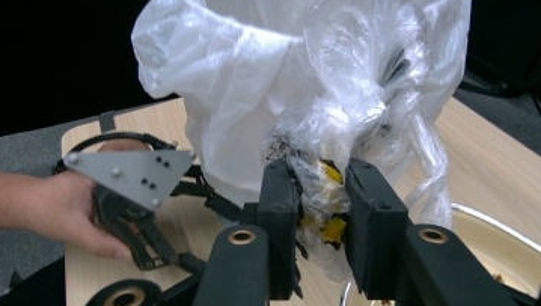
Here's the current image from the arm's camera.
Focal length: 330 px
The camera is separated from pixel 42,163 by 1317 mm.
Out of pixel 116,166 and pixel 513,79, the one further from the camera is pixel 513,79.
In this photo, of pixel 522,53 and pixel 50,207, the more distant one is pixel 522,53.
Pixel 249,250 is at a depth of 65 mm.
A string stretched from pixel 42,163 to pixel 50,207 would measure 1237 mm.
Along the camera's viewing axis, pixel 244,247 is 66 mm out.
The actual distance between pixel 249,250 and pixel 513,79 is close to 1857 mm.
